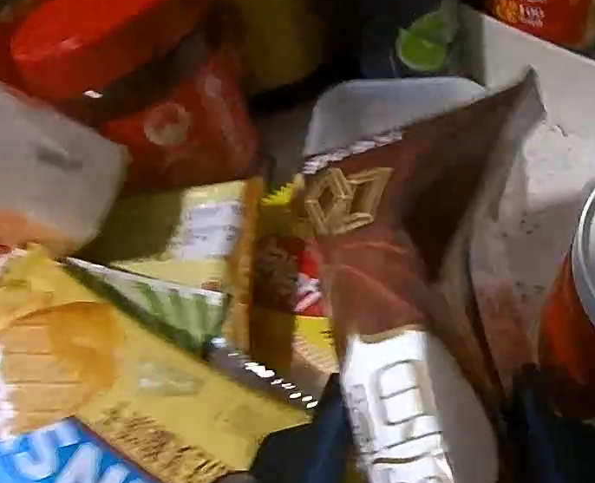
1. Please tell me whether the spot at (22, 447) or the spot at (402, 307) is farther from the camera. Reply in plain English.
The spot at (22, 447) is further.
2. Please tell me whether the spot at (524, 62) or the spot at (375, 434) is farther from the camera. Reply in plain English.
The spot at (524, 62) is further.
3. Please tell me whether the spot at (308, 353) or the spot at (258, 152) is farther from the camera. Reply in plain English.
The spot at (258, 152) is further.
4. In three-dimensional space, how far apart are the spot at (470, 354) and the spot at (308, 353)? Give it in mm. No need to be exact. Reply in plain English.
It's about 84 millimeters.
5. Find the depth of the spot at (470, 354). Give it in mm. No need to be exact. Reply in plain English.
Around 92 millimeters.
